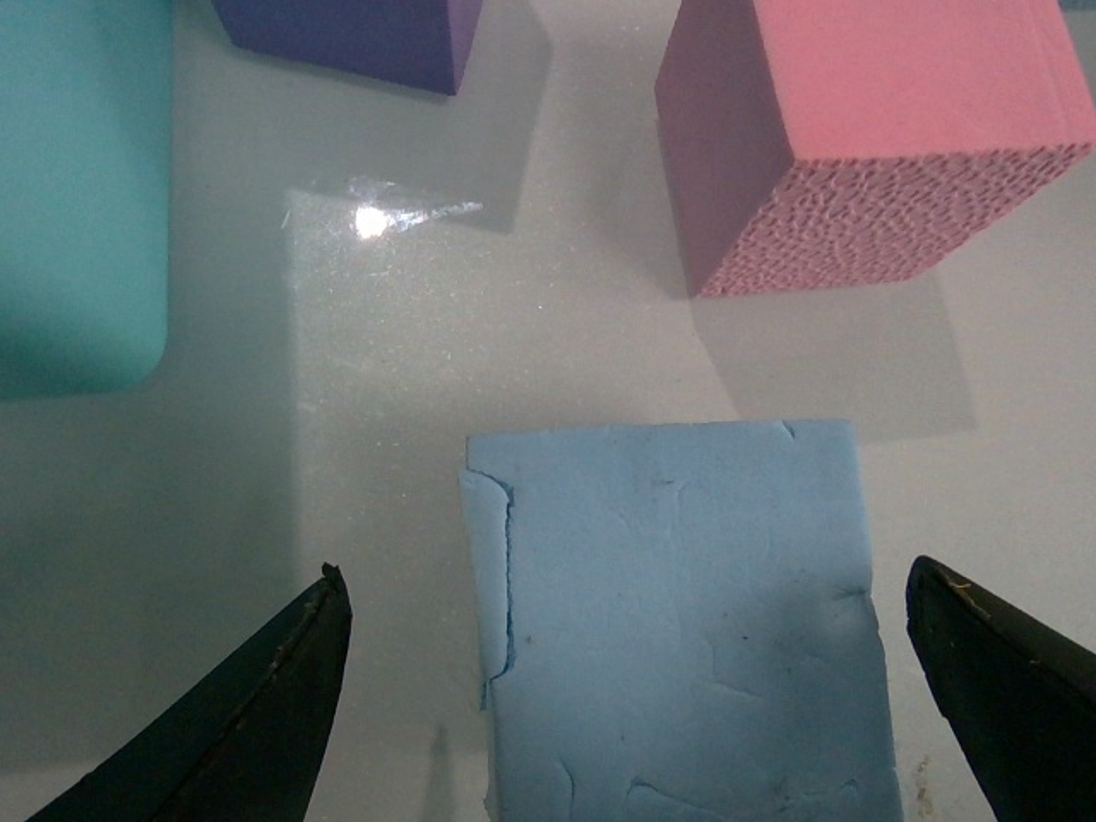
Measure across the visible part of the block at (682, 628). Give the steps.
Physical size ~ 5.5 cm
Edge pixels: (481, 643), (874, 615)
Apparent size = sqrt((874 - 481)**2 + (643 - 615)**2) = 394 px
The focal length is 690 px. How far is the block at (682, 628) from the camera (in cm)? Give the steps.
Distance from the camera = focal length * physical size / apparent size = 690 * 5.5 / 394 = 9.6 cm
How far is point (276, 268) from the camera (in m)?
0.17
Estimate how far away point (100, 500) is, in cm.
15.4
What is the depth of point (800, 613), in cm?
9.5
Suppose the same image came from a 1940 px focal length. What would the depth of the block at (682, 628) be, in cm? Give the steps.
Distance from the camera = focal length * physical size / apparent size = 1940 * 5.5 / 394 = 27.1 cm
